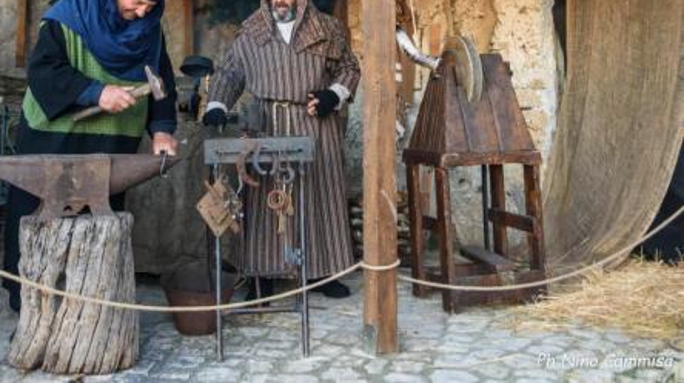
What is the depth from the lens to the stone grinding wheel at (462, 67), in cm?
405.5
